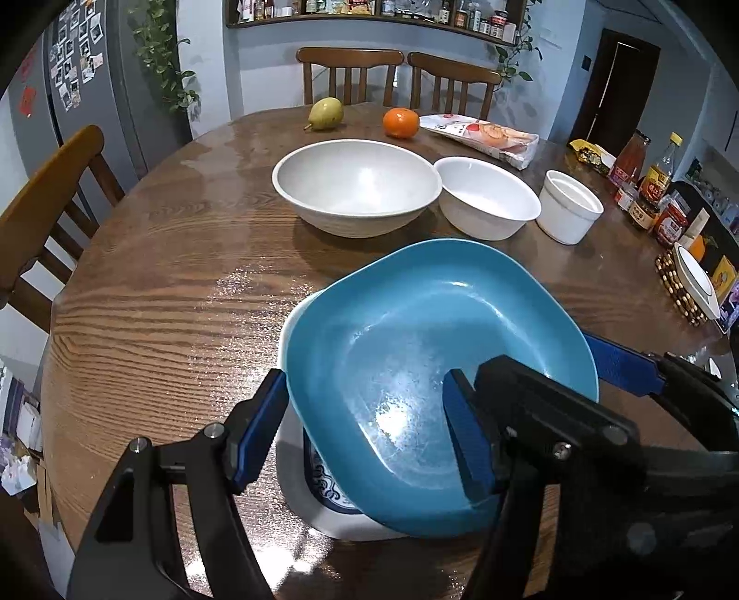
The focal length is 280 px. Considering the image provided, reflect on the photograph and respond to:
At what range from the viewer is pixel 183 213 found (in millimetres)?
259

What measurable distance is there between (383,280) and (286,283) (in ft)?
0.318

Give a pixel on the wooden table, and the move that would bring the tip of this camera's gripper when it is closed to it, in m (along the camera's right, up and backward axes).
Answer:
[161, 300], offset (-0.173, 0.036, -0.058)

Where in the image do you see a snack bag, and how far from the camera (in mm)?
[480, 136], 377 mm

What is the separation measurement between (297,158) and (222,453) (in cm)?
24.3

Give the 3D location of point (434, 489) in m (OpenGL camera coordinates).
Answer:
(0.026, -0.075, -0.093)

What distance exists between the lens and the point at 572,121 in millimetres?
2148

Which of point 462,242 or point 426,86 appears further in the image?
point 426,86

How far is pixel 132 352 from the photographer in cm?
15.8

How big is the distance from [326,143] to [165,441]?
283 mm

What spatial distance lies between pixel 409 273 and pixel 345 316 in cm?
3.9

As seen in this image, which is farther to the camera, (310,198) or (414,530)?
(310,198)

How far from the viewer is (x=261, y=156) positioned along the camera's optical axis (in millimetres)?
342

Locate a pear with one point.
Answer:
(325, 113)

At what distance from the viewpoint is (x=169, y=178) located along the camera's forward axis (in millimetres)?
313

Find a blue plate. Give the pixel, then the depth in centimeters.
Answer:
[439,350], 12.8 centimeters

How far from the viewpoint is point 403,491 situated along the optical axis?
9.3cm

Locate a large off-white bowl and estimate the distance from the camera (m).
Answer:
(355, 184), 0.265 m

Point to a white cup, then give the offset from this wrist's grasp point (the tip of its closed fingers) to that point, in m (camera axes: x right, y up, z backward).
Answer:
(570, 207), offset (0.212, 0.134, -0.103)

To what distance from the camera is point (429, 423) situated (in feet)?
0.367

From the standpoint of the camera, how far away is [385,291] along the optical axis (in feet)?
0.469

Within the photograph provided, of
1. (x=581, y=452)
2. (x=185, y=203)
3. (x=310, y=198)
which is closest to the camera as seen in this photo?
(x=581, y=452)

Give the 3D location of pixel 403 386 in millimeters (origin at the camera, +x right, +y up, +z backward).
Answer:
(15, -38, -121)
